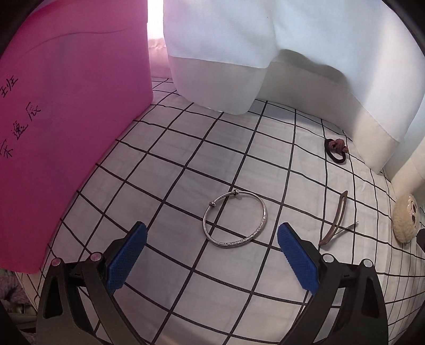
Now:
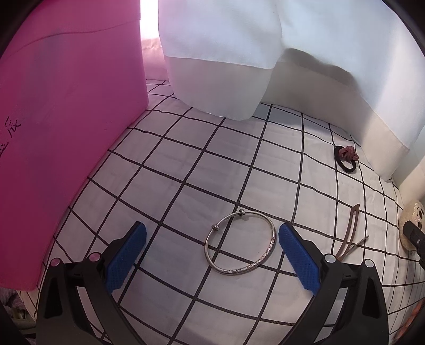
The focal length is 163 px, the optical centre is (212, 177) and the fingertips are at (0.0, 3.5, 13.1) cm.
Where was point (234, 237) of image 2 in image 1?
[229, 214]
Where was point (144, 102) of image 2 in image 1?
[149, 98]
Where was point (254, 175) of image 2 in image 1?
[248, 162]
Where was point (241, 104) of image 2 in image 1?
[238, 101]
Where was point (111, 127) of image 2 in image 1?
[119, 119]
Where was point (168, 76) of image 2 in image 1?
[171, 75]
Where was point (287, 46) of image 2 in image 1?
[281, 48]
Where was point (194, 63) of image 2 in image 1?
[196, 62]
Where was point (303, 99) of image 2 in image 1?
[296, 97]
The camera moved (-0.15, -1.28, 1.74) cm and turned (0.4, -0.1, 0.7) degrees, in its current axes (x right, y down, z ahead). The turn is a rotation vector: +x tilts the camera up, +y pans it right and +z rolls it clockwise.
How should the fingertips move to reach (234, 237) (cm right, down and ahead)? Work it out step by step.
Same point in image 1: (229, 214)
Lens distortion: too large to triangulate
Estimated depth ~ 11.1 cm
Right of the camera ~ 1.6 cm
Down from the camera ~ 4.4 cm
Offset = (right, down, depth) - fingertips = (1.6, 4.4, 11.1) - (0.0, 3.5, 13.1) = (1.6, 0.9, -2.0) cm
Is that point where the fingertips would close? yes
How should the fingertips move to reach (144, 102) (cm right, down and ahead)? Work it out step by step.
Same point in image 1: (149, 98)
Lens distortion: too large to triangulate
Estimated depth ~ 18.0 cm
Right of the camera ~ -8.8 cm
Down from the camera ~ -9.5 cm
Offset = (right, down, depth) - fingertips = (-8.8, -9.5, 18.0) - (0.0, 3.5, 13.1) = (-8.8, -13.0, 4.9) cm
Is that point where the fingertips would close? no
